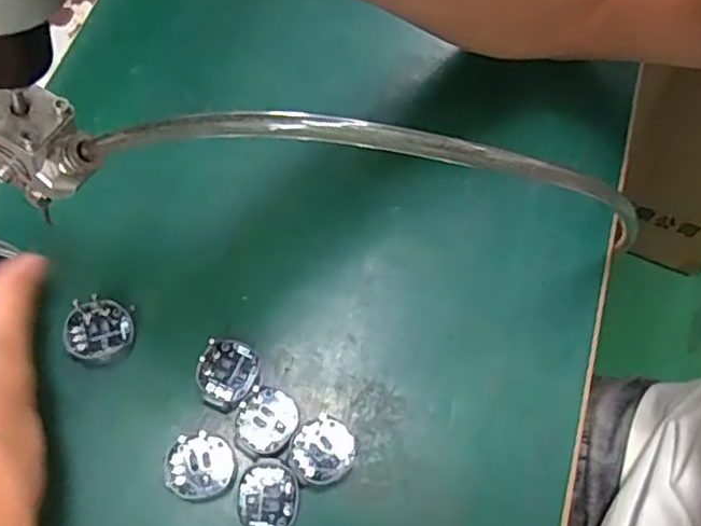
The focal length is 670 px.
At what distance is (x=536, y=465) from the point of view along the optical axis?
0.926 feet

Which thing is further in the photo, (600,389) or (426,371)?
(600,389)

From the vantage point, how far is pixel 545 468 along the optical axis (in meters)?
0.282

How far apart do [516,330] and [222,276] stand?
0.448 feet

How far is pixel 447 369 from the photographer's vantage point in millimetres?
298

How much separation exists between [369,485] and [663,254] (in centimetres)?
99.7

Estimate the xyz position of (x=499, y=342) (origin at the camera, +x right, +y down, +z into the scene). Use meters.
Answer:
(0.067, 0.036, 0.306)

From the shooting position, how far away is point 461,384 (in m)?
0.296

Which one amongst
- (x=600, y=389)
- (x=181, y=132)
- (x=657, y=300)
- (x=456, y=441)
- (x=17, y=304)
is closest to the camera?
(x=181, y=132)

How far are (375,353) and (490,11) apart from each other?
0.485ft

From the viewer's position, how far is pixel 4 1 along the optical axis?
0.134m

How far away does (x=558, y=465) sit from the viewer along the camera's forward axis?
0.282 meters

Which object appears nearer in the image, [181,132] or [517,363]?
[181,132]

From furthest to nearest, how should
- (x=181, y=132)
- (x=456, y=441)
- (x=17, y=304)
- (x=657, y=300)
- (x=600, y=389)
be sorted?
1. (x=657, y=300)
2. (x=600, y=389)
3. (x=456, y=441)
4. (x=17, y=304)
5. (x=181, y=132)

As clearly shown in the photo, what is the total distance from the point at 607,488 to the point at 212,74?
0.357 metres

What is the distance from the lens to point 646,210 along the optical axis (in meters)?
1.073

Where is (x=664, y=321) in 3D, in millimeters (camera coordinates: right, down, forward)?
(566, 106, 1245)

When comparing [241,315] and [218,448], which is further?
[241,315]

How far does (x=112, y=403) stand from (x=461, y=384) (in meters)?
0.151

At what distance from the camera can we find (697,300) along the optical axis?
1.224 metres

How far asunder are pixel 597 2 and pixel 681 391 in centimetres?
32.3

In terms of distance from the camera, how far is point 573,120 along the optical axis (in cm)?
35.4

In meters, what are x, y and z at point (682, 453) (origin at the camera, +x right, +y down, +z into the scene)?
(0.201, 0.116, 0.420)
